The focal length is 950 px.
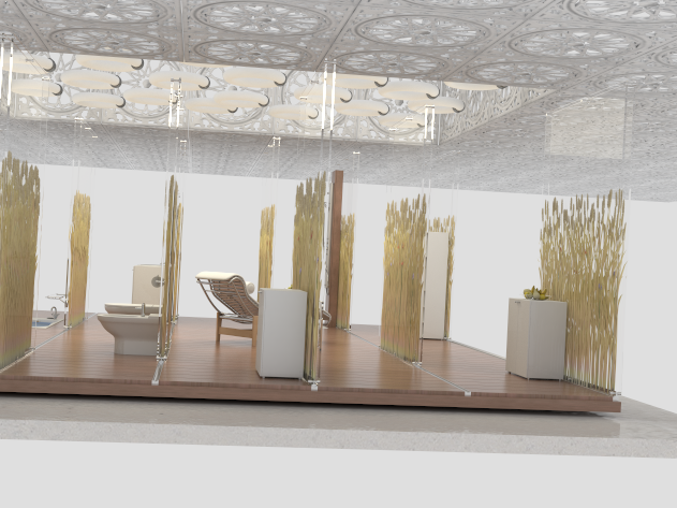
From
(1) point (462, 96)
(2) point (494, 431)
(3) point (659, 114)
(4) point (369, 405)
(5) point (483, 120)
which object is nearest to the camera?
(2) point (494, 431)

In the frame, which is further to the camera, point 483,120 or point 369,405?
point 483,120

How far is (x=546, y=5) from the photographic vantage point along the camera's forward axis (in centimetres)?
651

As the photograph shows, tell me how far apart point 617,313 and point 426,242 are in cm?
216

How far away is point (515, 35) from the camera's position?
7.36m

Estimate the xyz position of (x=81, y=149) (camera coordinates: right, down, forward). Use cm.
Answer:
(-317, -128, 1162)

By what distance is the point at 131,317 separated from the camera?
9.07 meters

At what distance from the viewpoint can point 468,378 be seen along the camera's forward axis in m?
8.66

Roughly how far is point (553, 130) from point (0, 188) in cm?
529

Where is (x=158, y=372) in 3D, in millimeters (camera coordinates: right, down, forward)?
(-1516, 993, 7952)

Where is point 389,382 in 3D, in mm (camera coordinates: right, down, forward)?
(431, 1083, 8025)

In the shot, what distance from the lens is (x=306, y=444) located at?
258 inches

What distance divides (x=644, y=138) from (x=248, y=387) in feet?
23.8

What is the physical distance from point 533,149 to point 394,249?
441cm

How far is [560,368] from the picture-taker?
29.1 feet

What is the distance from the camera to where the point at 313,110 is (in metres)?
8.19

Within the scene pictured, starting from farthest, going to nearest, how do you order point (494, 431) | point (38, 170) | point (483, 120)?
point (483, 120), point (38, 170), point (494, 431)

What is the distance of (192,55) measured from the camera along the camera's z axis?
8.57 m

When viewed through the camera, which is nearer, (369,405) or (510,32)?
(510,32)

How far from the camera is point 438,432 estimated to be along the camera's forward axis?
6.70 m

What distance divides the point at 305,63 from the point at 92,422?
4.00m

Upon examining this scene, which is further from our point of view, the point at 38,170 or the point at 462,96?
the point at 462,96

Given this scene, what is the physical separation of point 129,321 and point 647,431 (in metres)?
4.74
